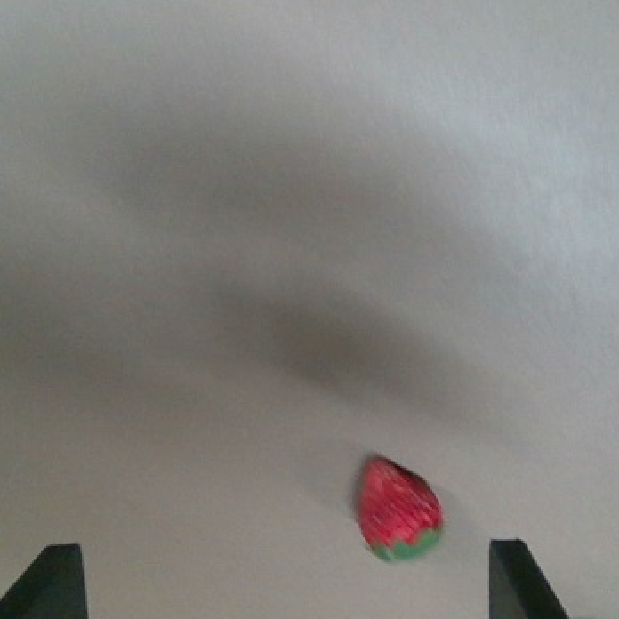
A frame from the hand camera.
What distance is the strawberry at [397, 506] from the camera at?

Its depth is about 25.3 cm.

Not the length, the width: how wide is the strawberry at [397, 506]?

About 3.1 cm.

